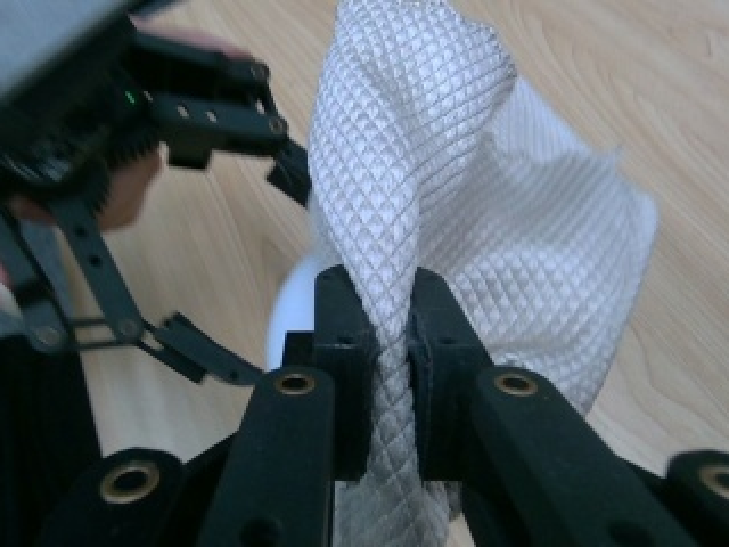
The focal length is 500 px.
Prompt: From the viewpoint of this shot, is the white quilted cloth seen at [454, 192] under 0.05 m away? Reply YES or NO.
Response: NO.

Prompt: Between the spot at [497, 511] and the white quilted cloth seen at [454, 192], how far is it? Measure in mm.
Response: 76

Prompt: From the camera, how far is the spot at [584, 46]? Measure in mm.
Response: 324

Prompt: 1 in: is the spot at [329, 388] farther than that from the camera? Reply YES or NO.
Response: YES.

